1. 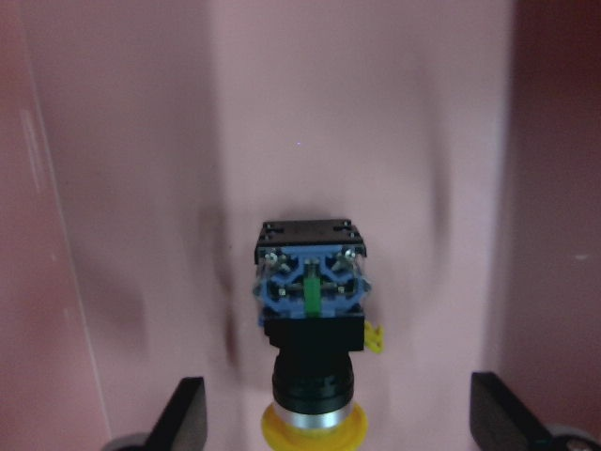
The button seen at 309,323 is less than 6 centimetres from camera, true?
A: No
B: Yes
A: No
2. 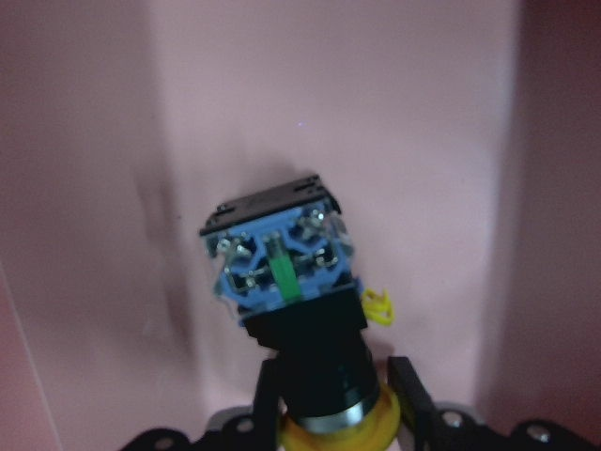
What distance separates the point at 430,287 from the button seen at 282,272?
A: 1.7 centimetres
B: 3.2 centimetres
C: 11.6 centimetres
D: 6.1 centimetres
D: 6.1 centimetres
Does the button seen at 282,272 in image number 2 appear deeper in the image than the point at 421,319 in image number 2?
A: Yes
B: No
B: No
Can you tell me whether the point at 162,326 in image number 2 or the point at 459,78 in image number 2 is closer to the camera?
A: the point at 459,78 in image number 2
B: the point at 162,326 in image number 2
A: the point at 459,78 in image number 2
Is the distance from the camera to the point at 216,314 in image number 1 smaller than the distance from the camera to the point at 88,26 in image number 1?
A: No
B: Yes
A: No
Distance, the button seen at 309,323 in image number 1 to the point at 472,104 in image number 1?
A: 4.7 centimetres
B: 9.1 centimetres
B: 9.1 centimetres
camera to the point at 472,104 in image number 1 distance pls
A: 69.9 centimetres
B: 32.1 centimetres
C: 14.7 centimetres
C: 14.7 centimetres
